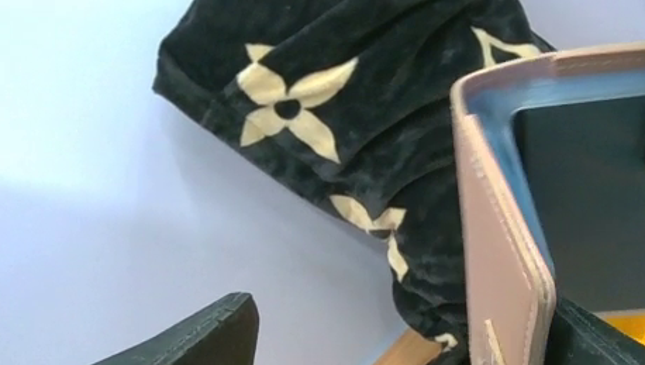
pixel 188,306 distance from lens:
825mm
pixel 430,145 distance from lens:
652mm
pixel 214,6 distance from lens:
690mm
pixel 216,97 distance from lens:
719mm
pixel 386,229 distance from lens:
748mm
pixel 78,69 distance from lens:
770mm
